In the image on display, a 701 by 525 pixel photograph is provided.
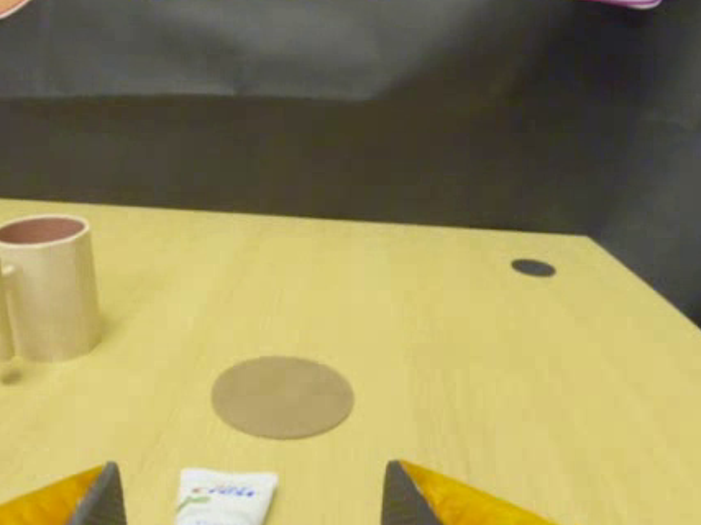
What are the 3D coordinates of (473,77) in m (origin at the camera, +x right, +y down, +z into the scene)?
(0.160, -0.254, 0.603)

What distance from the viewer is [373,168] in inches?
26.98

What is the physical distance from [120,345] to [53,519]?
29.7cm

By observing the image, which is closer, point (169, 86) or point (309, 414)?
point (309, 414)

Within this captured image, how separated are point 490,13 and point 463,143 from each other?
0.193 metres

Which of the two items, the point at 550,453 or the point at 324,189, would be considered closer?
the point at 550,453

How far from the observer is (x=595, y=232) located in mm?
682

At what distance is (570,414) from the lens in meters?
0.327

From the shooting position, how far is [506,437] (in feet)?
1.004

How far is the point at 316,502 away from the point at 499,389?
0.552ft

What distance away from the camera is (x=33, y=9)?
61.6 centimetres

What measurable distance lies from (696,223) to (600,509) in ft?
1.797

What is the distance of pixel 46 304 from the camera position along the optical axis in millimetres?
316

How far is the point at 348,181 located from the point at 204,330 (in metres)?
0.363

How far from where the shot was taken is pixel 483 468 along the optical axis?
0.278 m

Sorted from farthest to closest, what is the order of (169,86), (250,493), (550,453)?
(169,86) → (550,453) → (250,493)

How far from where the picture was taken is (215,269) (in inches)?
21.04

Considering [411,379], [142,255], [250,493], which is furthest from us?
[142,255]

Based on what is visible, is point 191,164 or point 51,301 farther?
point 191,164

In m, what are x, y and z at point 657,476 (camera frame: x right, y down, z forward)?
(0.198, 0.151, 0.261)

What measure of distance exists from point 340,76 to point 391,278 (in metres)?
0.299

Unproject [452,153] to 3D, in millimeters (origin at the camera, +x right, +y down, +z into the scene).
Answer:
(135, -158, 662)

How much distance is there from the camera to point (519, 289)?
0.527 metres
